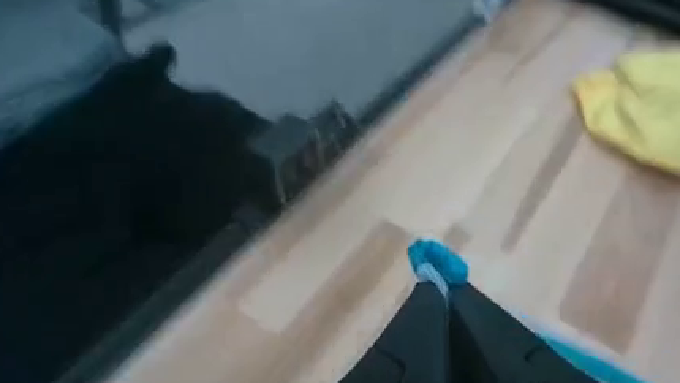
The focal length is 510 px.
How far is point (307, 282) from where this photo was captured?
323mm

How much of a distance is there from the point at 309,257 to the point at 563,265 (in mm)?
171

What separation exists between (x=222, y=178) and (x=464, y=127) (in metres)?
0.197

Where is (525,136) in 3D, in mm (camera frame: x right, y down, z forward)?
(155, -45, 418)

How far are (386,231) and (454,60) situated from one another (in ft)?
0.711

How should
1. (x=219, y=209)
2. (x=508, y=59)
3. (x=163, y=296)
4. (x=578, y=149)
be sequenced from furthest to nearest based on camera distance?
(x=508, y=59) → (x=578, y=149) → (x=219, y=209) → (x=163, y=296)

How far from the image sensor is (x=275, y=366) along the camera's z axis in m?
0.287

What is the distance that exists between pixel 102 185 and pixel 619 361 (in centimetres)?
37.8

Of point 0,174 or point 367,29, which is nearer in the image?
point 0,174

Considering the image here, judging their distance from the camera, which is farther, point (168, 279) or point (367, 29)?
point (367, 29)

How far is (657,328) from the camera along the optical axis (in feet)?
0.998

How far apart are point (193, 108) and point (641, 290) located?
14.76 inches

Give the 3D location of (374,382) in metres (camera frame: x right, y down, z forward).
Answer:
(0.004, 0.024, 0.062)

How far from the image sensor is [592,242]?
347 mm

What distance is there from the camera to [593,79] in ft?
1.505

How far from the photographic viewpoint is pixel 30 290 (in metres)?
0.339

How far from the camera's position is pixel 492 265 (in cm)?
33.4

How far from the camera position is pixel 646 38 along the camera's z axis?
52.5 centimetres

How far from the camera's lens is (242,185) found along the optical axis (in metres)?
0.360

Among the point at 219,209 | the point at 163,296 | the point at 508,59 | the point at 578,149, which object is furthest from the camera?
the point at 508,59

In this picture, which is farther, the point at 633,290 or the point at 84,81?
the point at 84,81

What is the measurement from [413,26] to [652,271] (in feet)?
1.055

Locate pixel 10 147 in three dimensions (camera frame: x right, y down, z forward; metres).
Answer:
(-0.272, -0.035, 0.450)
